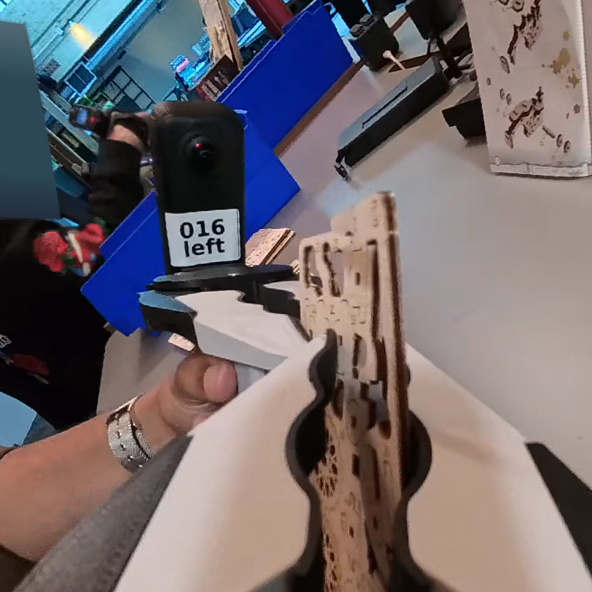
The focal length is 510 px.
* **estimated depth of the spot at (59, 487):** 353 mm.
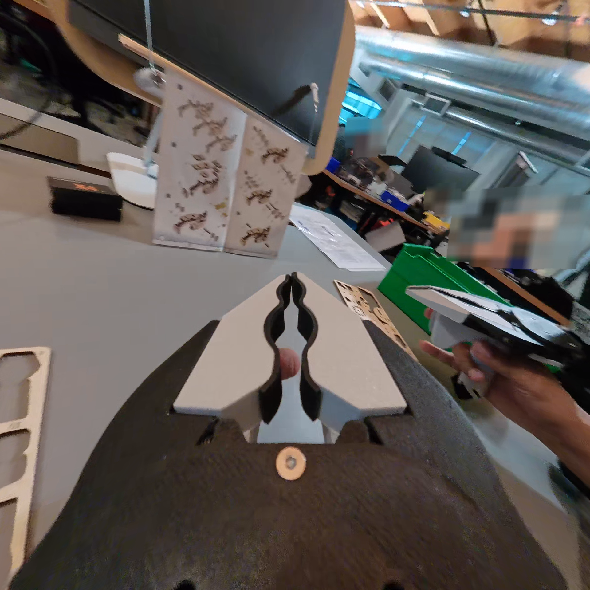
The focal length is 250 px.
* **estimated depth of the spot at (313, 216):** 707 mm.
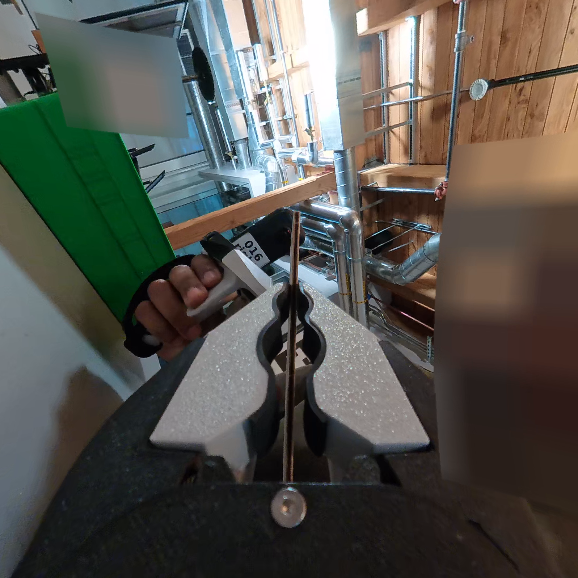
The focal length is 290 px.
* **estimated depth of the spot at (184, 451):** 61 mm.
